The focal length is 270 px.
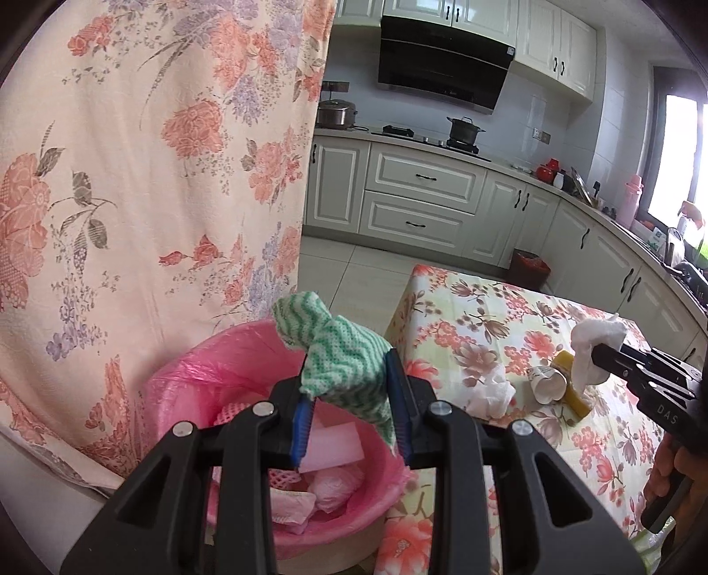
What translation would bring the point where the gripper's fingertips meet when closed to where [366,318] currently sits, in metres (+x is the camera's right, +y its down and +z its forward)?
(0.071, 0.100, 1.215)

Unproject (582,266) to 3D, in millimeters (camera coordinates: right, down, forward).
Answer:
(1291, -138, 1127)

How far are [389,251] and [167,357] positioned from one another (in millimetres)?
1734

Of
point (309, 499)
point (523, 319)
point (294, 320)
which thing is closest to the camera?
point (294, 320)

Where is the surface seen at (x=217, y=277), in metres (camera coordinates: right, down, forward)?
(-0.189, -0.020, 0.348)

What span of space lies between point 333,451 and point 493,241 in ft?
5.882

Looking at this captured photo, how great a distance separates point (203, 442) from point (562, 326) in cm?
65.0

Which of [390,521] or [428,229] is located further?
[428,229]

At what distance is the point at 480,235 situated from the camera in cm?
167.7

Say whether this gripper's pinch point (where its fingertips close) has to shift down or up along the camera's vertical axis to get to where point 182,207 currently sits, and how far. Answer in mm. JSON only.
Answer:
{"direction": "up", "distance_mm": 129}

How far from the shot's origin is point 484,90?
139.8cm

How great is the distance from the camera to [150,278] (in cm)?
23.6

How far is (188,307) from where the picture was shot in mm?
311

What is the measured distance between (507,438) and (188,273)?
349 millimetres

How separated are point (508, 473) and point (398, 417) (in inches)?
1.69

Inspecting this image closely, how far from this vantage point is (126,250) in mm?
194

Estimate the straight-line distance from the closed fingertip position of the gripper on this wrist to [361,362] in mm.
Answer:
25

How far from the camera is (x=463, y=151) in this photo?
1493 millimetres

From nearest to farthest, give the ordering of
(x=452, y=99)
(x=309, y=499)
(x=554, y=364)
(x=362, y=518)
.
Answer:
1. (x=362, y=518)
2. (x=309, y=499)
3. (x=554, y=364)
4. (x=452, y=99)

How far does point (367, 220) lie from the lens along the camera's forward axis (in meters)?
1.799

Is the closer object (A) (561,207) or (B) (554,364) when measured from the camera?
(B) (554,364)

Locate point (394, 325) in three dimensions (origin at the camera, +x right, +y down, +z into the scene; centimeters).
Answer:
(10.2, 8.4, 65.8)

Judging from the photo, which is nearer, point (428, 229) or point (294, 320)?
point (294, 320)

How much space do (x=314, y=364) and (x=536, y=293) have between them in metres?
0.655

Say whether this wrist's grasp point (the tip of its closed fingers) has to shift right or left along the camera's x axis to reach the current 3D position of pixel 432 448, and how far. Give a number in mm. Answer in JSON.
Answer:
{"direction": "right", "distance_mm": 23}

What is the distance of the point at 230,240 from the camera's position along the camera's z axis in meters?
0.353

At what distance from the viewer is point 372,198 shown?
5.581 ft
